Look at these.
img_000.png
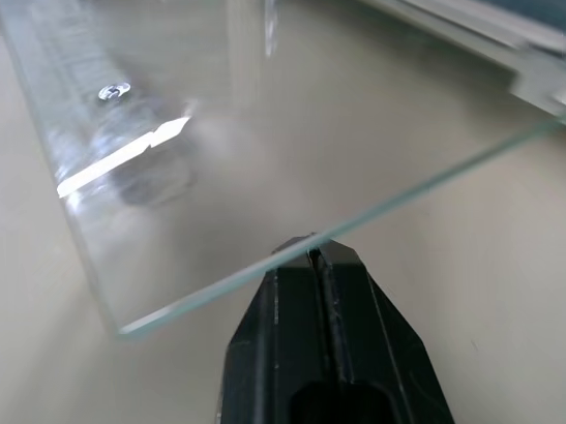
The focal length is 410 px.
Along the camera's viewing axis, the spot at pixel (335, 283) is 7 centimetres out.
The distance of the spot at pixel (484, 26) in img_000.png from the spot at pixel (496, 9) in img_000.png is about 1 centimetre.
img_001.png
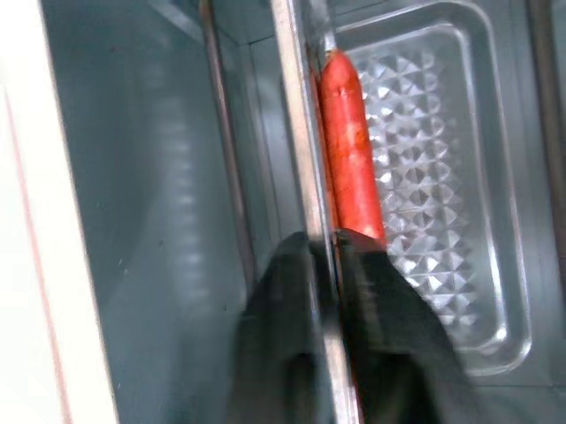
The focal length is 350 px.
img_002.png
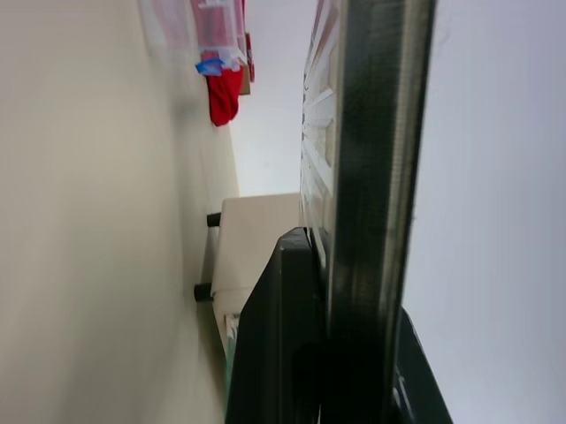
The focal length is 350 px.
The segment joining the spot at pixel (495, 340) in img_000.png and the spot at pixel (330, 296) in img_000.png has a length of 6 centimetres.
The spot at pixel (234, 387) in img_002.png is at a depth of 6 centimetres.
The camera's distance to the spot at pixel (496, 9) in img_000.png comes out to 15 centimetres.
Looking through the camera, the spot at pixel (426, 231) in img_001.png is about 27 centimetres away.
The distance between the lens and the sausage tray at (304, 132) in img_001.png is 8 centimetres.
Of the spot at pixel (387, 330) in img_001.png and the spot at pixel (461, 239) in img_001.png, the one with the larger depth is the spot at pixel (461, 239) in img_001.png.
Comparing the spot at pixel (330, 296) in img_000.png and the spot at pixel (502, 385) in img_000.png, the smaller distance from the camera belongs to the spot at pixel (330, 296) in img_000.png.
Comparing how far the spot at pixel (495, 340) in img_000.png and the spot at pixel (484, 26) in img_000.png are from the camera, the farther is the spot at pixel (484, 26) in img_000.png.
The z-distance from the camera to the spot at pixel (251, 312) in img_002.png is 6 centimetres.
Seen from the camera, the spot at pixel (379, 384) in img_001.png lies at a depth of 6 centimetres.
